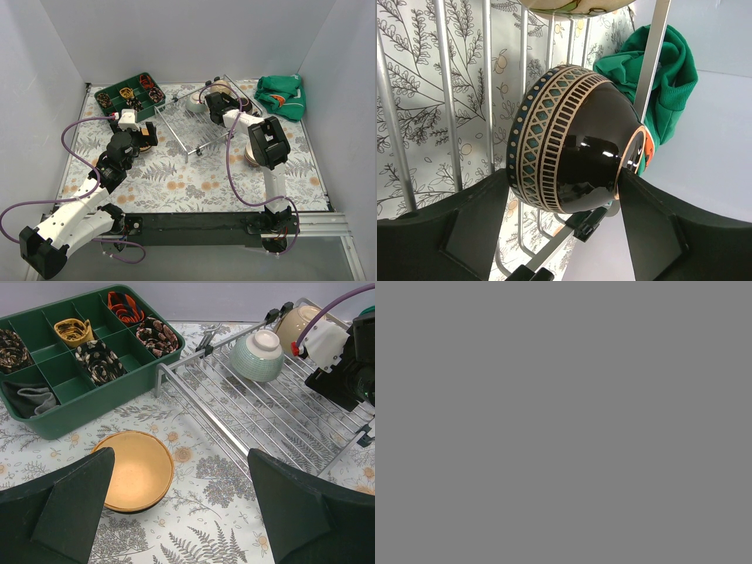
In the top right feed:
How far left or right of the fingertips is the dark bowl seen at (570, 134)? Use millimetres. 4 mm right
